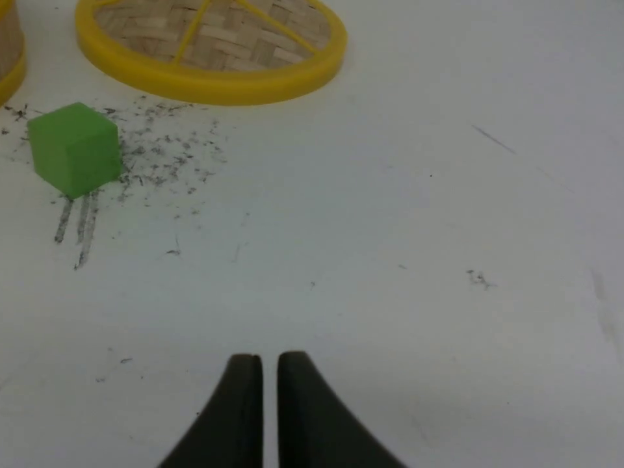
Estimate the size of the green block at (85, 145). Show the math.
Physical size ≈ 5.1 cm
Opposite edges: (34, 165), (117, 134)
Size in pixels = √((117 - 34)² + (165 - 134)²) = 89 px
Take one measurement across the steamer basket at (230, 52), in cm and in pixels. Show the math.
Physical size ≈ 19.9 cm
Opposite edges: (84, 52), (343, 52)
Size in pixels = 343 - 84 = 259 px
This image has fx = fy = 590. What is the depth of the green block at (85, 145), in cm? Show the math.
Distance from the camera = focal length · physical size / size in pixels = 590 · 5.1 / 89 = 33.8 cm
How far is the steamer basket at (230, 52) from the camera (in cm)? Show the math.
Distance from the camera = focal length · physical size / size in pixels = 590 · 19.9 / 259 = 45.3 cm
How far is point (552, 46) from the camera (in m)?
0.563
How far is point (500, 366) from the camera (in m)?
0.273
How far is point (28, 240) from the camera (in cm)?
30.0
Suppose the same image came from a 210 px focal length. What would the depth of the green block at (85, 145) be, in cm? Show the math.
Distance from the camera = focal length · physical size / size in pixels = 210 · 5.1 / 89 = 12.0 cm
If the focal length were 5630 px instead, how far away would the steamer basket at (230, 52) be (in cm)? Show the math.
Distance from the camera = focal length · physical size / size in pixels = 5630 · 19.9 / 259 = 432.6 cm
